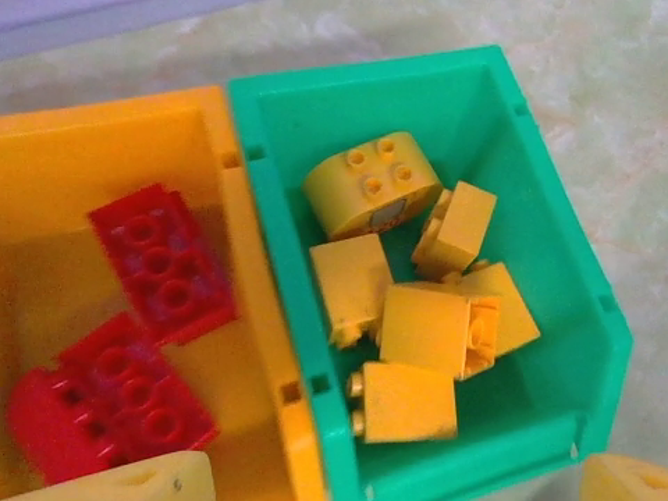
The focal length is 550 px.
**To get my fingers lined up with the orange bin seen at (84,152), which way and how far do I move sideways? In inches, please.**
My estimate is 4.8 inches to the left.

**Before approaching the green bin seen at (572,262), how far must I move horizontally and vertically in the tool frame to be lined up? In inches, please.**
Shift 2.7 inches to the right and 1.1 inches down.

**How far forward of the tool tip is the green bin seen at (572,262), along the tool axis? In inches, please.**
Roughly 4.8 inches.

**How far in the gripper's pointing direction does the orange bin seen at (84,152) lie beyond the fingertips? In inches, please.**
Something like 5.3 inches.

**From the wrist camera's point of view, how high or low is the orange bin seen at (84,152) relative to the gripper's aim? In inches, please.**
Nudge it 0.5 inches up.

